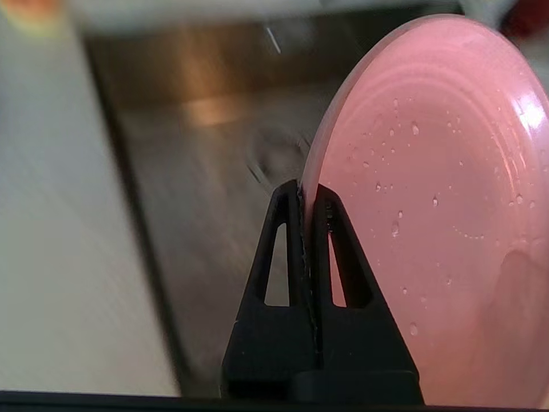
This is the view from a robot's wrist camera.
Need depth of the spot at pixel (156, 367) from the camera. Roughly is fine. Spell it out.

Twenty-nine centimetres

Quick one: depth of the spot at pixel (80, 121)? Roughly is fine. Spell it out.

Thirty-four centimetres

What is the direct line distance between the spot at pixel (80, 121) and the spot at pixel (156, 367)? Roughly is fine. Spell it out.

Twenty-three centimetres

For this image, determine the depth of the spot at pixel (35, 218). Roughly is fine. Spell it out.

Thirty centimetres

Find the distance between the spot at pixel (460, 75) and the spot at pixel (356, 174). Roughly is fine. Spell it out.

Eight centimetres

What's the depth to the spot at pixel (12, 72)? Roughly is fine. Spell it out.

Thirty-four centimetres

